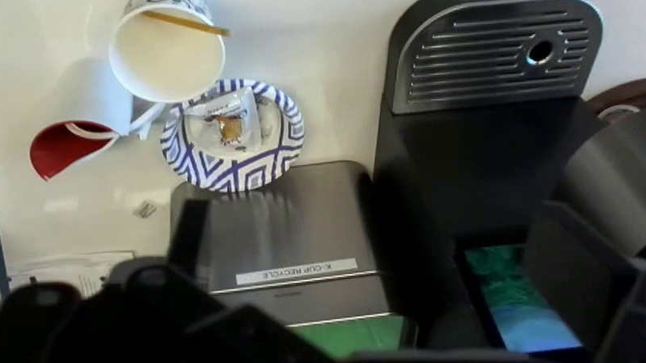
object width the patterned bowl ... 15 centimeters
